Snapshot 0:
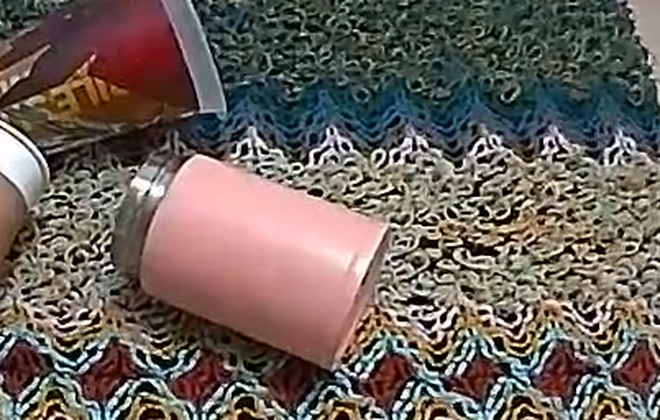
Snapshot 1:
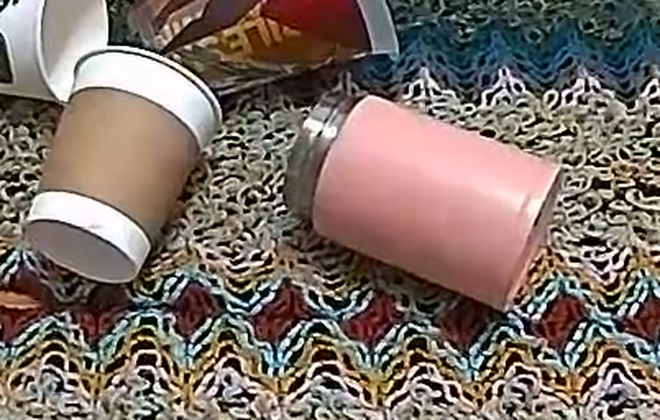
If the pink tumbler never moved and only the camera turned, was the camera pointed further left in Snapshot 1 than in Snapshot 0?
yes
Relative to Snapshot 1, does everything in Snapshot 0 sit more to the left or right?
left
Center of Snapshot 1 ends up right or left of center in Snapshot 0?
left
